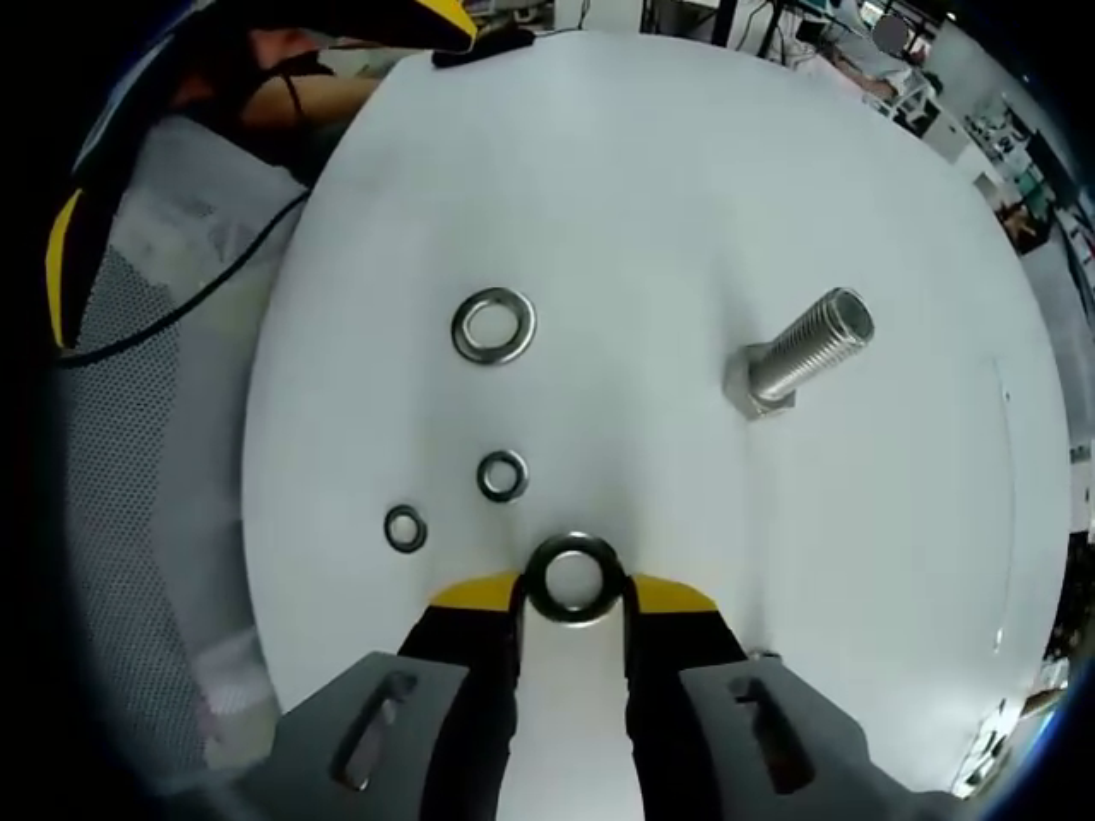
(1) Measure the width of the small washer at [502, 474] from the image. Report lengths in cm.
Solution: 1.9 centimeters
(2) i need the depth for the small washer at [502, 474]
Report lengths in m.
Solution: 0.130 meters
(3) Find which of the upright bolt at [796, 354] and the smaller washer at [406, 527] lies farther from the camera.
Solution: The smaller washer
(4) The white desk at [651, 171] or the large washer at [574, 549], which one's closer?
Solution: The large washer
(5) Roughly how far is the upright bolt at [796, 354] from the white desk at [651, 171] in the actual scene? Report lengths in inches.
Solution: 5.5 inches
